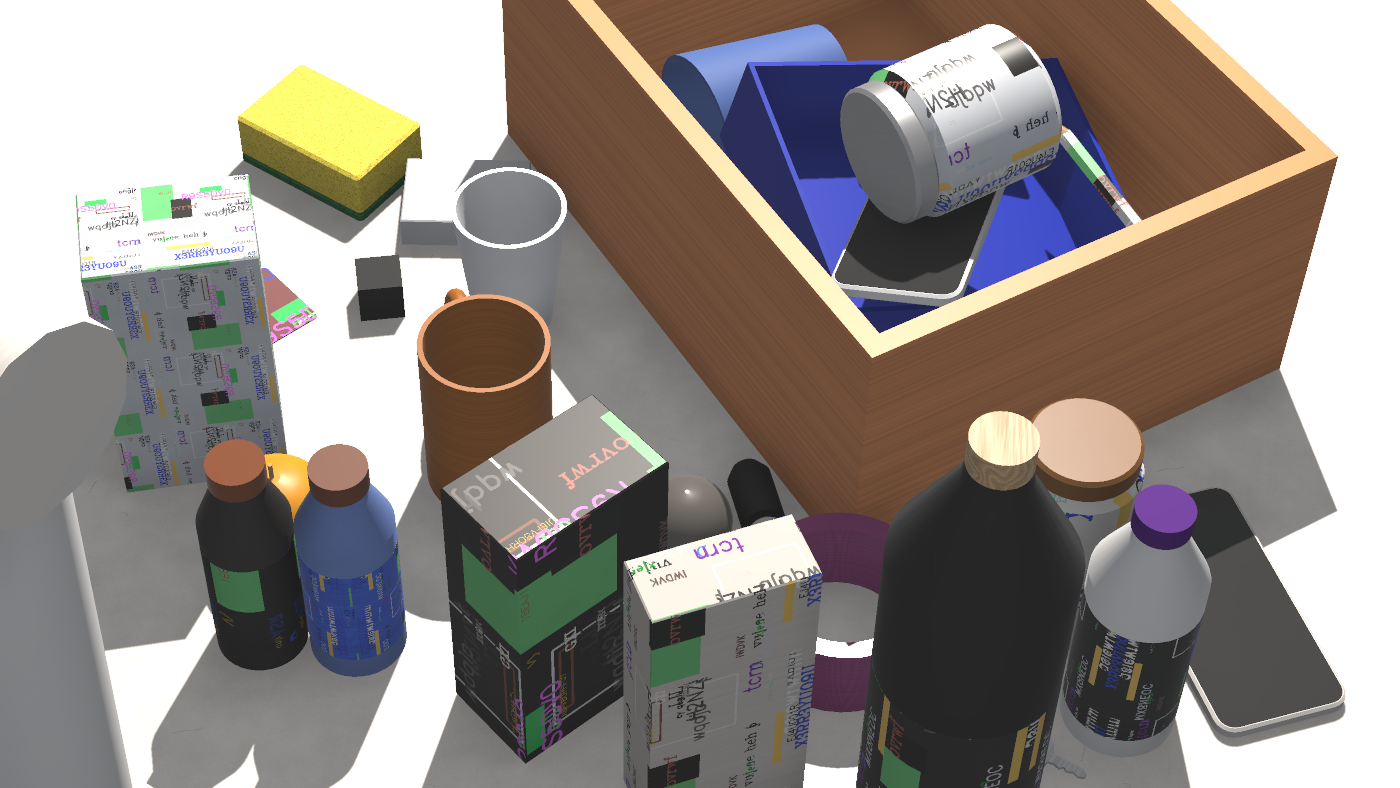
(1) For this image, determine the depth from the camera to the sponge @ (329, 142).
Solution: 1.61 m, roughly.
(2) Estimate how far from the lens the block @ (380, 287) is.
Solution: Looks like 1.54 m.
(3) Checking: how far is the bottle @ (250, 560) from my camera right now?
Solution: It's 1.32 m away.
